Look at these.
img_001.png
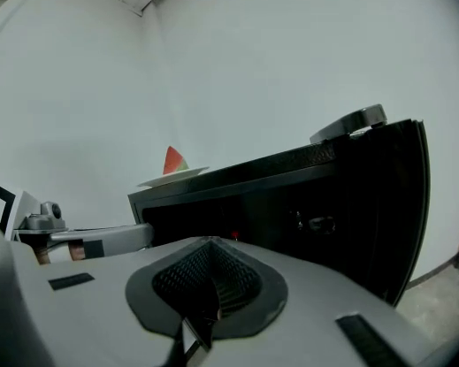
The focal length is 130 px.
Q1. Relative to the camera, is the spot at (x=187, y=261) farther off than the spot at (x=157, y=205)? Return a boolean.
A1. false

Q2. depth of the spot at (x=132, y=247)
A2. 112 mm

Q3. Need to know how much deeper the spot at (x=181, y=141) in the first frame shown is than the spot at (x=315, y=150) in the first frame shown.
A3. 505 mm

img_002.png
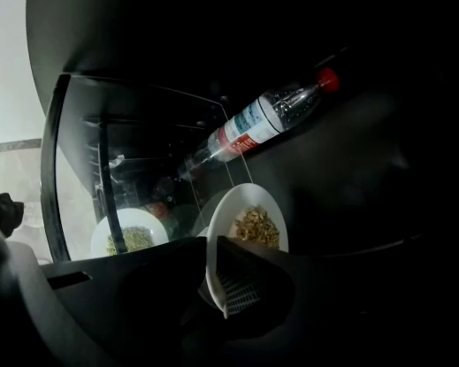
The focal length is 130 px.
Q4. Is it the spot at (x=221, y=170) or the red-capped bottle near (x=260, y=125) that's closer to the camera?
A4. the red-capped bottle near (x=260, y=125)

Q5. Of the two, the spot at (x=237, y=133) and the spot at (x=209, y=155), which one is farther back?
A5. the spot at (x=209, y=155)

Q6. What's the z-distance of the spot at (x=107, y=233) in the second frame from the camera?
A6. 185 mm

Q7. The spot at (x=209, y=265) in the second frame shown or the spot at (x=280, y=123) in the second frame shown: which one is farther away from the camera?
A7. the spot at (x=280, y=123) in the second frame shown

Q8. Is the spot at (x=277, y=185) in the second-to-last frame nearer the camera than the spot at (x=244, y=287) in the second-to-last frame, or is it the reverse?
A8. the spot at (x=244, y=287) in the second-to-last frame

